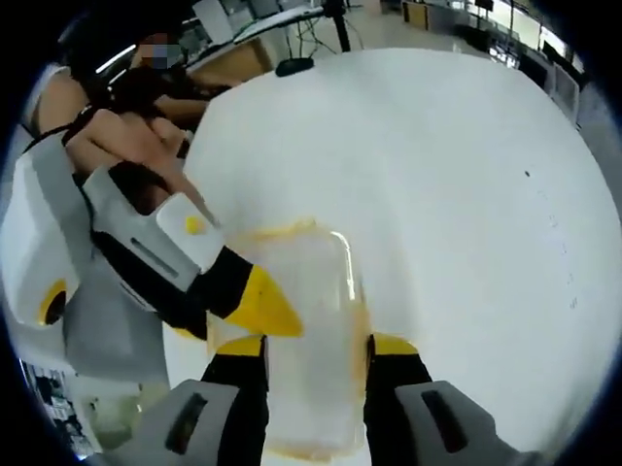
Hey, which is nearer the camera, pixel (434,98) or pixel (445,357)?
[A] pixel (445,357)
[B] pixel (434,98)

A

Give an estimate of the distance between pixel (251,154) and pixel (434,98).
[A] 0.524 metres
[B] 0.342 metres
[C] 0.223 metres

B

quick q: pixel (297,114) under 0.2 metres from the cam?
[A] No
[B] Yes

A

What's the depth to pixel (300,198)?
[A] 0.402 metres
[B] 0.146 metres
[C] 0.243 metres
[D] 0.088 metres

C

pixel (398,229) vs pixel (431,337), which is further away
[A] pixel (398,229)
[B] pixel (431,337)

A

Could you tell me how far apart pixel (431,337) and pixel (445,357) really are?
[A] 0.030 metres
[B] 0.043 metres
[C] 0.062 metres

A

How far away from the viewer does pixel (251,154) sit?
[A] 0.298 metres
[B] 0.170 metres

A

